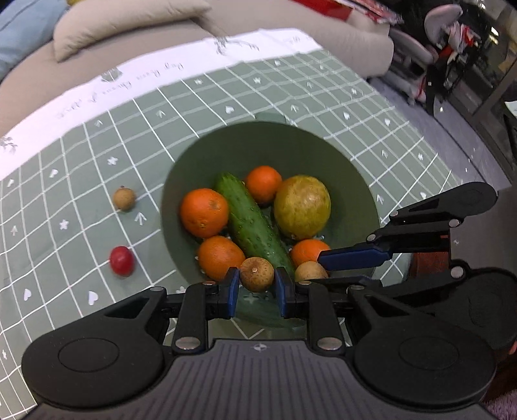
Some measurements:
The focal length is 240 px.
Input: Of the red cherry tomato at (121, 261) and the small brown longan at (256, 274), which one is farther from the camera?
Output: red cherry tomato
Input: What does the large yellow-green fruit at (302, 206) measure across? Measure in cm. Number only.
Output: 6
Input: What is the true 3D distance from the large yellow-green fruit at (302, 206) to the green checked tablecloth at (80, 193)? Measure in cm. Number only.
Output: 27
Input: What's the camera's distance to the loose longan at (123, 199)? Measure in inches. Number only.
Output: 9
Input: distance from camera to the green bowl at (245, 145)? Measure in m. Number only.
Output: 0.24
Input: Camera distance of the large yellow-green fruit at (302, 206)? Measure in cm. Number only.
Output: 22
